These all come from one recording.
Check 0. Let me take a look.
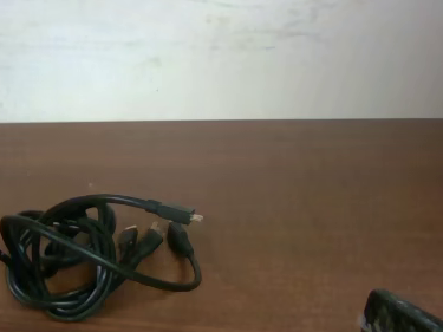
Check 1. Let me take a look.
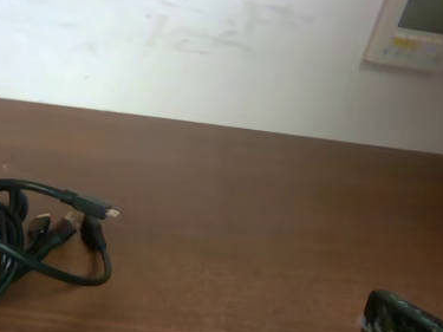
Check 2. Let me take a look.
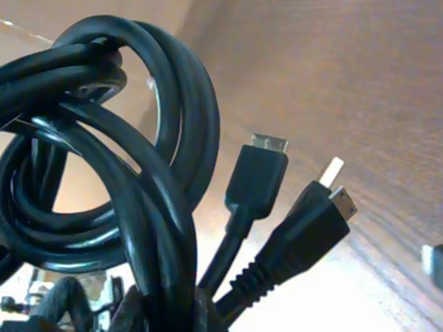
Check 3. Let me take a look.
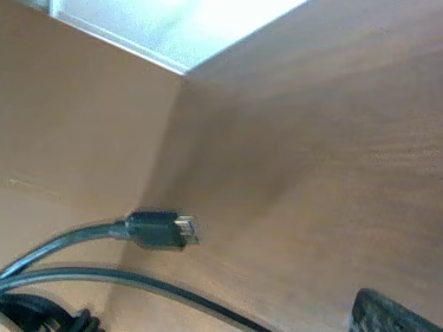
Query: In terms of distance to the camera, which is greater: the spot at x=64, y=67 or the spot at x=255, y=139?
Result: From the camera's viewpoint, the farther of the spot at x=64, y=67 and the spot at x=255, y=139 is the spot at x=64, y=67.
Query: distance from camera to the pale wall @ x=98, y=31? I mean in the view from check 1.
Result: The z-distance from the camera to the pale wall @ x=98, y=31 is 54.2 cm.
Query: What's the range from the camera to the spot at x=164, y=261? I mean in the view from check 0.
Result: Looking through the camera, the spot at x=164, y=261 is about 34.6 cm away.
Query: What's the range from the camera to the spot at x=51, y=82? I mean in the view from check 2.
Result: The spot at x=51, y=82 has a depth from the camera of 10.0 cm.
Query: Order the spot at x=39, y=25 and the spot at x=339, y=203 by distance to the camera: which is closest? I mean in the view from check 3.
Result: When the spot at x=39, y=25 and the spot at x=339, y=203 are compared by distance to the camera, the closer is the spot at x=339, y=203.
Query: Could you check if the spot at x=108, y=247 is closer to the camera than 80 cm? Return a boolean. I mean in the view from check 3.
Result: false
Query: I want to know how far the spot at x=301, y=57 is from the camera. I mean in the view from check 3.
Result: By my estimate, the spot at x=301, y=57 is 54.0 cm from the camera.
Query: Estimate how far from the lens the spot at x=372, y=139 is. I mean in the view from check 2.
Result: The image puts the spot at x=372, y=139 at a depth of 26.6 cm.
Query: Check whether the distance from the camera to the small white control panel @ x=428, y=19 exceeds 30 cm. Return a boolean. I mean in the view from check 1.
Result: true
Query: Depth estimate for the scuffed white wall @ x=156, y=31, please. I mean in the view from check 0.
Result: The distance from the camera to the scuffed white wall @ x=156, y=31 is 55.9 cm.
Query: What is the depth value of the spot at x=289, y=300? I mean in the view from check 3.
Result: From the lens, the spot at x=289, y=300 is about 38.9 cm away.
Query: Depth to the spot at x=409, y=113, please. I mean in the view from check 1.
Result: The distance between the lens and the spot at x=409, y=113 is 68.8 cm.
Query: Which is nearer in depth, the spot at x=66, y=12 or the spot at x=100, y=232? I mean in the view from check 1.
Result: The nearer to the camera, of the spot at x=66, y=12 and the spot at x=100, y=232, is the spot at x=100, y=232.
